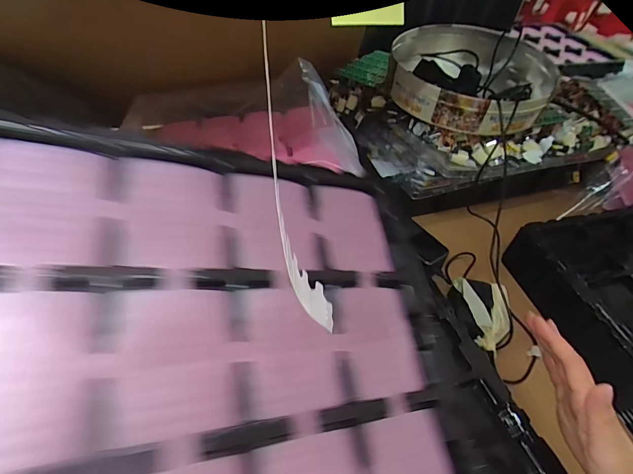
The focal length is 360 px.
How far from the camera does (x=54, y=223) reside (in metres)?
0.236

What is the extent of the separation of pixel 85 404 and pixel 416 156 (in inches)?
21.46

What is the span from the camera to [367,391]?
27.8 centimetres

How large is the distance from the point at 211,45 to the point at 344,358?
2.461 feet

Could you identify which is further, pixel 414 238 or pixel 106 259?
pixel 414 238

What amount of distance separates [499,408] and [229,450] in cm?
29.3

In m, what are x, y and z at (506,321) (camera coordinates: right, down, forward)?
(0.258, 0.114, 0.488)

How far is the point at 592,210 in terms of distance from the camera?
0.625 m

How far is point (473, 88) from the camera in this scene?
1.745ft

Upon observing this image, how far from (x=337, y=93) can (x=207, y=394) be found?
0.625 metres

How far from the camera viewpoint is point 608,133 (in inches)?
25.41

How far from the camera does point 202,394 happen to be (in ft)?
0.743

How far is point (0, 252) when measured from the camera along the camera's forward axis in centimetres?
21.3

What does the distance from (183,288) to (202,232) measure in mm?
47

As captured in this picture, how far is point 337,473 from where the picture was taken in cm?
24.4

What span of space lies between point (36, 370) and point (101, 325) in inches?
1.45

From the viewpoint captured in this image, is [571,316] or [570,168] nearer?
[571,316]

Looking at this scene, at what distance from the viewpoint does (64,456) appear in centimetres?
18.7

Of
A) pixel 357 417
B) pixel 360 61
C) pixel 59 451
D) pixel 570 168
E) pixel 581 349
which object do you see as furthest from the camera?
pixel 360 61

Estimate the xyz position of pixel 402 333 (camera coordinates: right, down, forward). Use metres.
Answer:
(0.078, 0.088, 0.326)

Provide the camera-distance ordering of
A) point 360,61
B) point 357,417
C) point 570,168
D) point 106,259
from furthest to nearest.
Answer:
point 360,61 > point 570,168 > point 357,417 > point 106,259

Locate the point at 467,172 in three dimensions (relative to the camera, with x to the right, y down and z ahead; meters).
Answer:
(0.235, -0.100, 0.560)

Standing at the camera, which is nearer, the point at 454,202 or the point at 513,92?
the point at 513,92
